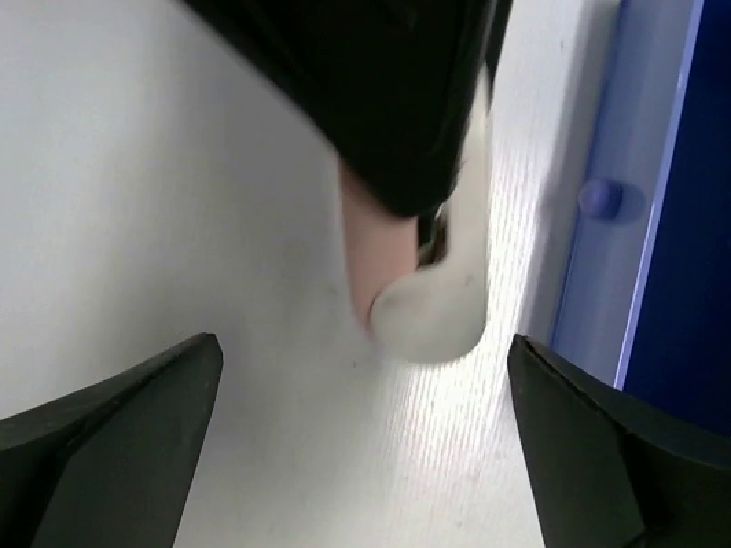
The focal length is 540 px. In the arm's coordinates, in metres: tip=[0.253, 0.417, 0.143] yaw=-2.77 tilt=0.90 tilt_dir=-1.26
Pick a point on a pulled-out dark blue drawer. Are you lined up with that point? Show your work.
Pulled-out dark blue drawer: at (720, 29)
Going straight down, the gripper lands at: (356, 324)
Offset right in the image ~ 0.183 m
Offset up in the image ~ 0.151 m
Image right, in the arm's axes = (cos(yaw), sin(yaw)) = (cos(-2.77), sin(-2.77)) = (-0.932, -0.363)
Image up, in the arm's axes = (-sin(yaw), cos(yaw)) = (0.363, -0.932)
Move = offset right * image right + offset up * image up = 0.183 * (-0.932, -0.363) + 0.151 * (0.363, -0.932) = (-0.116, -0.207) m
New position = tip + move = (0.253, 0.417) + (-0.116, -0.207) = (0.137, 0.210) m
Length of the move = sqrt((-0.116)**2 + (-0.207)**2) = 0.237 m
Lined up (within 0.02 m)? 0.237 >= 0.02, so no
